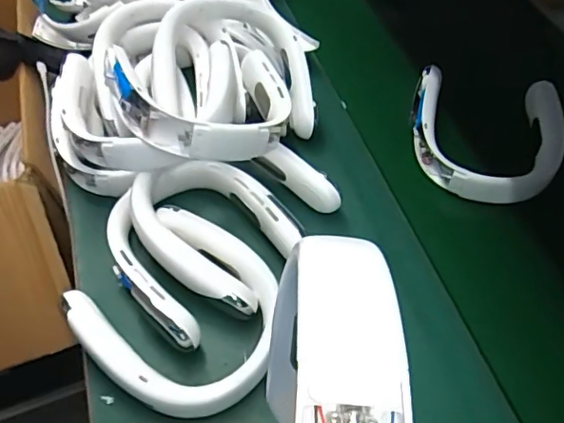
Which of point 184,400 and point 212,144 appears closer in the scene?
point 184,400

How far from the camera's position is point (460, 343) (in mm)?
593

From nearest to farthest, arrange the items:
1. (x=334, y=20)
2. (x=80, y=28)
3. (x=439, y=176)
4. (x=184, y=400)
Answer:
1. (x=184, y=400)
2. (x=439, y=176)
3. (x=80, y=28)
4. (x=334, y=20)

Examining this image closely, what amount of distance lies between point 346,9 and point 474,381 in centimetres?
66.2

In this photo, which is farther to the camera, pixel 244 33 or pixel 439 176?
pixel 244 33

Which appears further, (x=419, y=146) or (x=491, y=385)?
(x=419, y=146)

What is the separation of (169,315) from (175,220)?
115 mm

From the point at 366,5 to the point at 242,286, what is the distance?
61.9 centimetres

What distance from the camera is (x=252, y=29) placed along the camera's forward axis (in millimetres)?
816

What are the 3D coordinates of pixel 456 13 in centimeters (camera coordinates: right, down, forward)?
(28.0, -31.9, 86.9)

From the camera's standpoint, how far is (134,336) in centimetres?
58.6

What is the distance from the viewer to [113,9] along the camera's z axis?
0.750m

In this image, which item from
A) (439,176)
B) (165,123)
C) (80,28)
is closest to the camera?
(165,123)

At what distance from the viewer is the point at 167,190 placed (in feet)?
2.222

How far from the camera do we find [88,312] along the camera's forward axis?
544 mm

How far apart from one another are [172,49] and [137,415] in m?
0.481

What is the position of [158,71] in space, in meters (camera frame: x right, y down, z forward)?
(-0.178, -0.201, 0.769)

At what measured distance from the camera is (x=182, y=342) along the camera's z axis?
1.751 ft

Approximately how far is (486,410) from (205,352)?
291 mm

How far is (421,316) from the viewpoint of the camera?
2.040 ft

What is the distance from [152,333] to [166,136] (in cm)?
21.2

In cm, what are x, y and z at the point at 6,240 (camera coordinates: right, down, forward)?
(-31.0, 3.2, 60.5)

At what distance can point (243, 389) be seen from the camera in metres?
0.512
